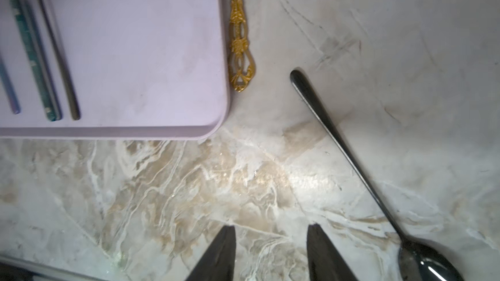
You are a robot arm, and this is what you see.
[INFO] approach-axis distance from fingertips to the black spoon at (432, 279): 0.015 m
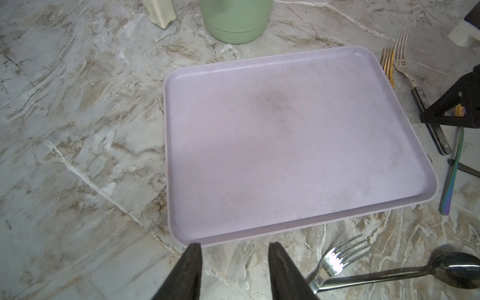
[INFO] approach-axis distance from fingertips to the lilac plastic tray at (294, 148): 0.171 m
